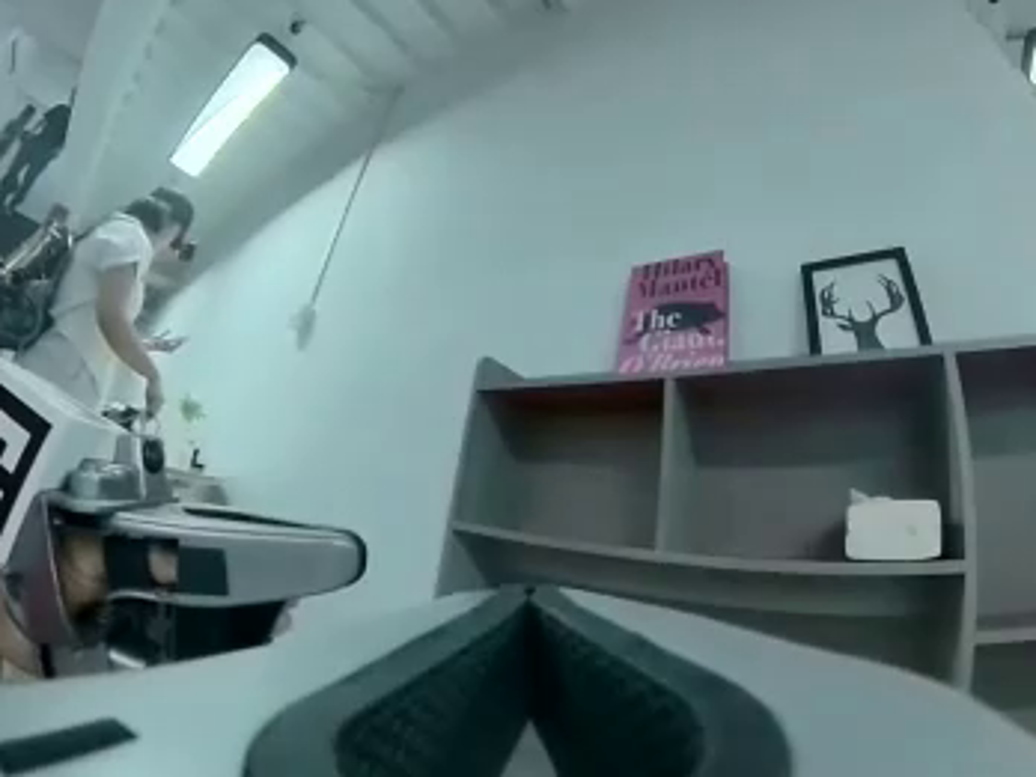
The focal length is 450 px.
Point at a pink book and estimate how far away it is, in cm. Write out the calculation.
Pixel: (680, 308)
Opposite edges: (623, 312), (727, 312)
Size in pixels = 727 − 623 = 104 px
Physical size ≈ 16.0 cm
Depth = focal length × physical size ÷ size in pixels = 450 × 16.0 ÷ 104 = 69.2 cm
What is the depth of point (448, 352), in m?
0.991
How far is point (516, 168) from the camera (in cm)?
111.6
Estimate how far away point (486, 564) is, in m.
0.673
